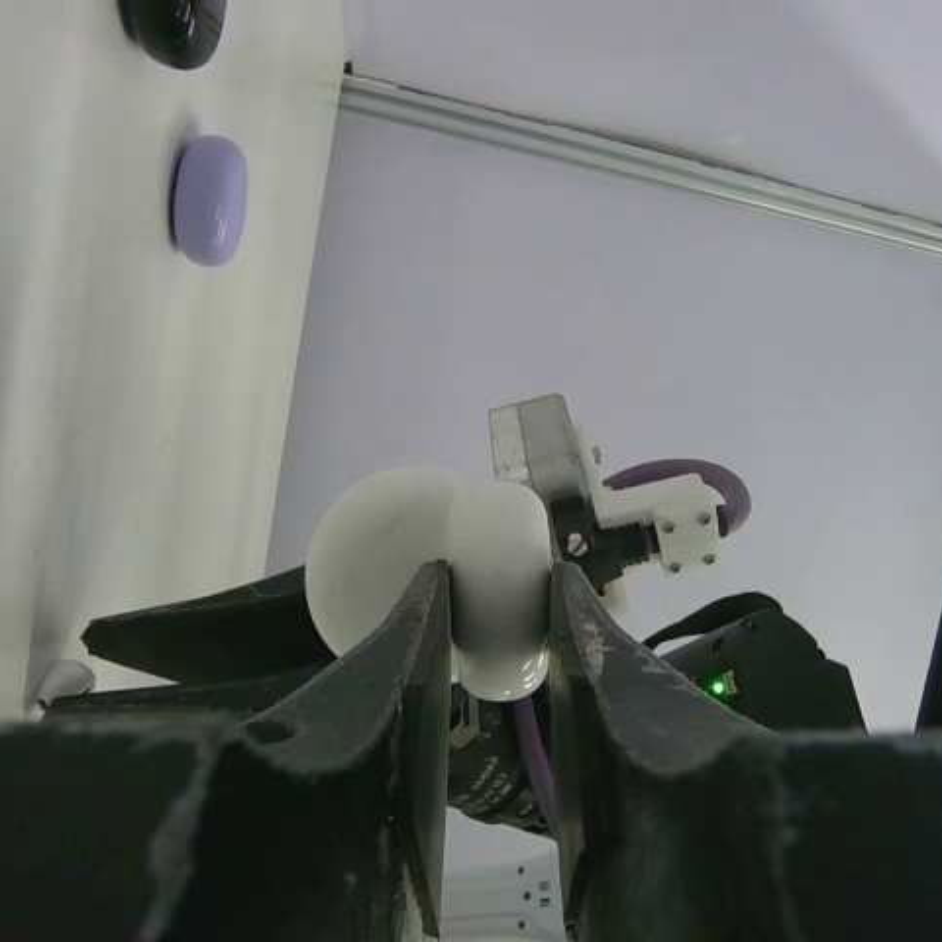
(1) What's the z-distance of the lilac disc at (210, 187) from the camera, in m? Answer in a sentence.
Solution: The camera depth at the lilac disc at (210, 187) is 0.280 metres.
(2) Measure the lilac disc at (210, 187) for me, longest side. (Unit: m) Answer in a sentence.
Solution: The real-world length of the lilac disc at (210, 187) comes to approximately 0.047 metres.
